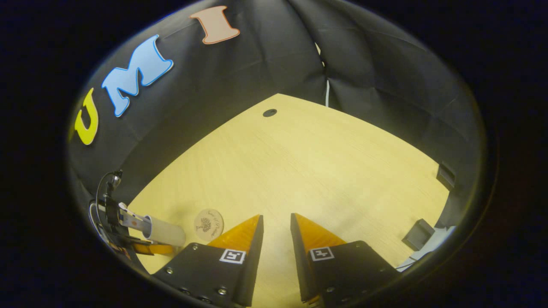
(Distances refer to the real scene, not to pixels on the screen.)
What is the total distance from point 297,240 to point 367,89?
0.768m

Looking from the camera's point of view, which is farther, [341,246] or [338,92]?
[338,92]

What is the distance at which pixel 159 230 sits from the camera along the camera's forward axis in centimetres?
22.4

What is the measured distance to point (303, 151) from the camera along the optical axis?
1.116 feet

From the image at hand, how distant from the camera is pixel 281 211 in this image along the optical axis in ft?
0.864

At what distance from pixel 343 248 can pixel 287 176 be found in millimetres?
244

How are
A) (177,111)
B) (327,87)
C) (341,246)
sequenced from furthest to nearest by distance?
(327,87) → (177,111) → (341,246)

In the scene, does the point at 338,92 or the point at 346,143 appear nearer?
the point at 346,143

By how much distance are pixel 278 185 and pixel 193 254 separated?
25.1cm

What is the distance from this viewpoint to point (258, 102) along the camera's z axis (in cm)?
62.5

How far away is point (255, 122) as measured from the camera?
1.665 feet

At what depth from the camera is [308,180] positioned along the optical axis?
0.934 feet

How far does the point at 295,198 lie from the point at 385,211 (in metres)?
0.184

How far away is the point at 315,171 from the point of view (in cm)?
29.2

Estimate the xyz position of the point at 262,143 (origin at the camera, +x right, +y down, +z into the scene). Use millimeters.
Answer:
(-20, -83, 416)

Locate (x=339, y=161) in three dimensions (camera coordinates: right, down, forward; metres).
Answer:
(0.154, -0.016, 0.284)

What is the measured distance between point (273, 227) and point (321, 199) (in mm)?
110

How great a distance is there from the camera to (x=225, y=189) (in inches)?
13.88

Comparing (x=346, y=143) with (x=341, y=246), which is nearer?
(x=341, y=246)

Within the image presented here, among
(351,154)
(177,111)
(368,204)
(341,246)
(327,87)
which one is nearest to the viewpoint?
(341,246)

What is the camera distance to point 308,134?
37.1cm

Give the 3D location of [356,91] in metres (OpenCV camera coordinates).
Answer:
(0.439, -0.434, 0.514)

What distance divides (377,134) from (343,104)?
460 mm
